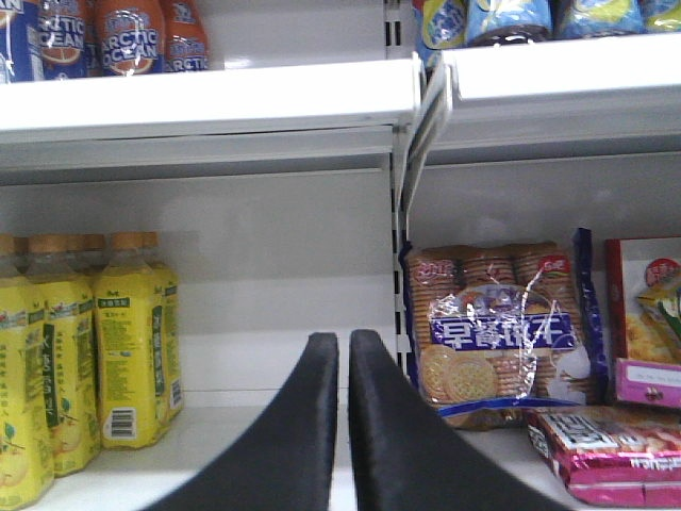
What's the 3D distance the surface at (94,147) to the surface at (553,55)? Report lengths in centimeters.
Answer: Best guess: 31.7 cm.
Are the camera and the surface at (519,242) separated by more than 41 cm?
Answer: Yes.
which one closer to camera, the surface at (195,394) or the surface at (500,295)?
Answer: Looks like the surface at (500,295).
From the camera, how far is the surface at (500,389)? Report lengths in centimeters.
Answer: I'd estimate 52.0 cm.
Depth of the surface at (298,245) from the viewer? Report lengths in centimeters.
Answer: 63.8 cm or so.
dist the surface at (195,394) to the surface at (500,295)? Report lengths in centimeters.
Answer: The distance is about 38.1 cm.
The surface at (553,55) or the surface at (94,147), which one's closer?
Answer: That would be the surface at (553,55).
